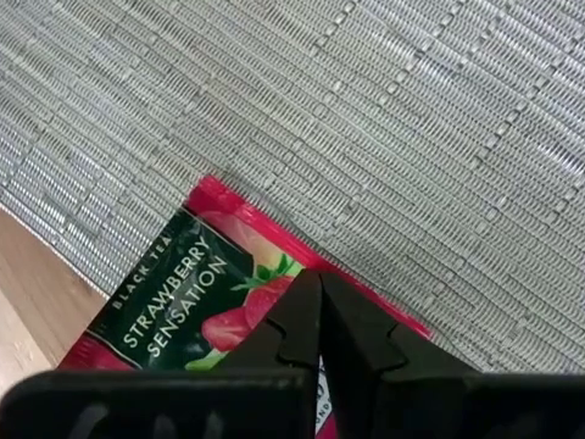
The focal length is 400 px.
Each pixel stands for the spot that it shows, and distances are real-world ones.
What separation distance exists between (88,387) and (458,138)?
96mm

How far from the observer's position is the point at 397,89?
10.3cm

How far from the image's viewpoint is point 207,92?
0.11 m

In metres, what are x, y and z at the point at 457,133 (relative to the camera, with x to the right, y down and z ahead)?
(0.042, -0.022, 0.100)

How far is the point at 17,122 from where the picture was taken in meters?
0.11

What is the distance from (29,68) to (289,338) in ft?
0.36

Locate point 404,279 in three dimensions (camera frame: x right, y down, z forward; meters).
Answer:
(0.028, 0.015, 0.101)

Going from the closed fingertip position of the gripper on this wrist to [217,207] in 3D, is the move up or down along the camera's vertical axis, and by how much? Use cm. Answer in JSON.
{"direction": "up", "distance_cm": 2.3}

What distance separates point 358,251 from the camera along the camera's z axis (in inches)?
4.02

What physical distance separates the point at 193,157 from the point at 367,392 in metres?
0.07

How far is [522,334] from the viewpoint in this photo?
9.7 centimetres

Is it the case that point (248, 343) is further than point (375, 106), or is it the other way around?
point (375, 106)

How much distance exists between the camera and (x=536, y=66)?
99mm

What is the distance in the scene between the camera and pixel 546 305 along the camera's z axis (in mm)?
96

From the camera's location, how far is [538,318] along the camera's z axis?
3.80 inches

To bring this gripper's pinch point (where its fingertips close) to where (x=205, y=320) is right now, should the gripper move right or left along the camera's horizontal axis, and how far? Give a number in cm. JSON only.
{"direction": "left", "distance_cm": 3.2}

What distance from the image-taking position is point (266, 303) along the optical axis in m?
0.10

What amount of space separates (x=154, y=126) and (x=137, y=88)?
1.2 centimetres

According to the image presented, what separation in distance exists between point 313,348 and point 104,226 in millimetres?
75

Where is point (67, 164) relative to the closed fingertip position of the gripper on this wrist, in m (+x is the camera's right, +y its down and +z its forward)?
(-0.074, -0.036, 0.002)

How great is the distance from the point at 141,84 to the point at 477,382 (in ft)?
0.36

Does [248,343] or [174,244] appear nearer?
[248,343]

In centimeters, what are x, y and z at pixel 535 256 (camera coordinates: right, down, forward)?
(6.0, 0.9, 9.7)

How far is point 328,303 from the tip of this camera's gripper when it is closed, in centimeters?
2.3
